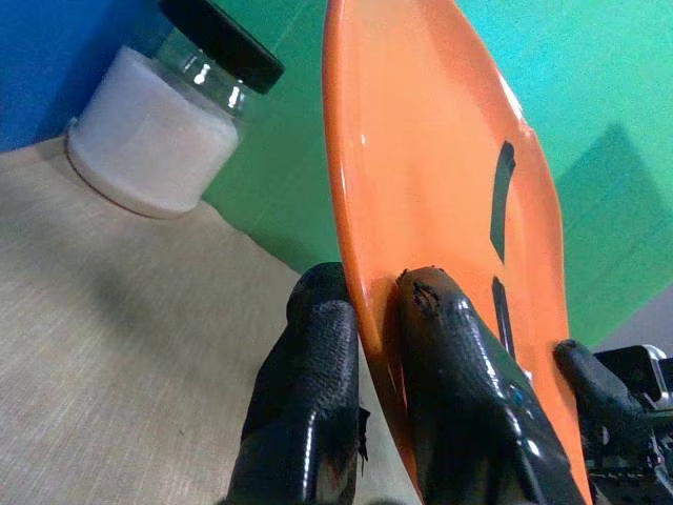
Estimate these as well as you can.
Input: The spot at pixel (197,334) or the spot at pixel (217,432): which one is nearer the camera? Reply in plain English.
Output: The spot at pixel (217,432), by the look of it.
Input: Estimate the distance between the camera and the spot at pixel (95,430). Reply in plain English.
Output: Approximately 18.6 cm.
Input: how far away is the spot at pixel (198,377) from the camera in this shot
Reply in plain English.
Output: It's roughly 25.5 cm from the lens.
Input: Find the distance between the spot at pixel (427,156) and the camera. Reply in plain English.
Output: Roughly 13.9 cm.
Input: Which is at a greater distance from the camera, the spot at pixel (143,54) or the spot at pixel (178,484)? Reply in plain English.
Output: The spot at pixel (143,54) lies farther out.
